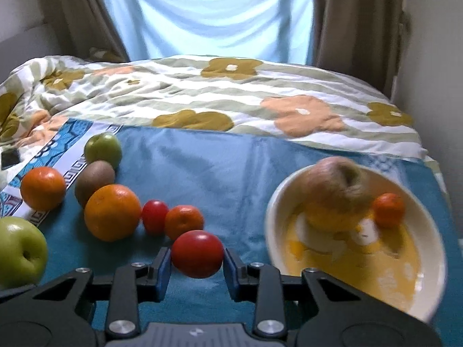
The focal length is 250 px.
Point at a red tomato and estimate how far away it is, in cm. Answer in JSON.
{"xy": [196, 252], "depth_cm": 13.1}
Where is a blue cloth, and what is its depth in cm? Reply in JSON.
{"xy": [230, 175], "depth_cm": 30.8}
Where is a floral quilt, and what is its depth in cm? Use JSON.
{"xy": [305, 105], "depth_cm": 79.6}
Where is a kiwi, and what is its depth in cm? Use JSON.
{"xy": [98, 174], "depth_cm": 27.1}
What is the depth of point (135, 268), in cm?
9.9
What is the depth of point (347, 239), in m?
0.220
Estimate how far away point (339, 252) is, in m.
0.212
